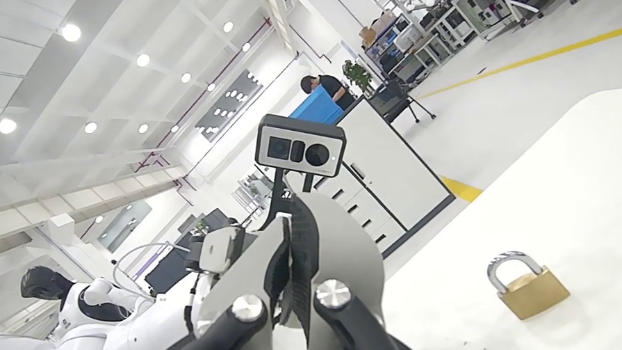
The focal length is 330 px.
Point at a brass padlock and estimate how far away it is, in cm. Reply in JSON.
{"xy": [536, 290], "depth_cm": 26.3}
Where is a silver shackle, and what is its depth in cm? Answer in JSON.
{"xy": [527, 259], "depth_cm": 26.1}
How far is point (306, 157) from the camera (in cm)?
24.9
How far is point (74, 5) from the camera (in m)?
3.121
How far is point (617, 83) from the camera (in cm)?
157.5
